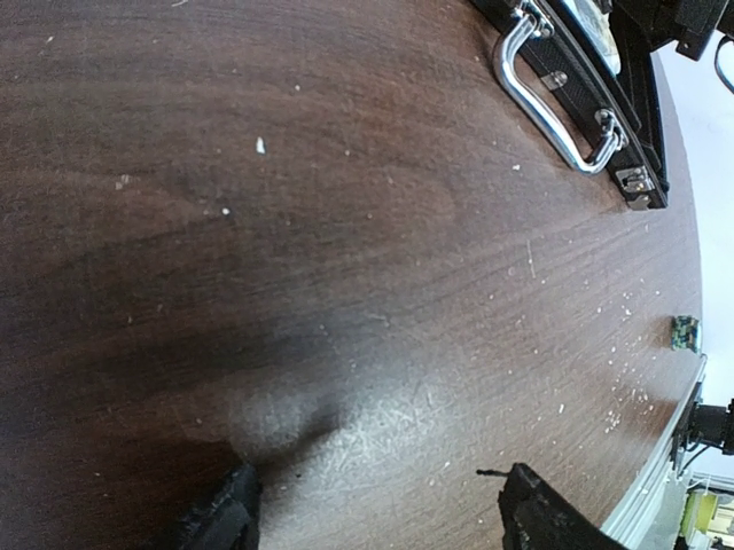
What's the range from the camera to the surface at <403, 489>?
about 12.7 centimetres

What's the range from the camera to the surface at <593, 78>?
about 17.2 centimetres

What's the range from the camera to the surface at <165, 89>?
about 8.4 centimetres

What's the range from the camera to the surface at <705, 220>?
about 51.9 centimetres

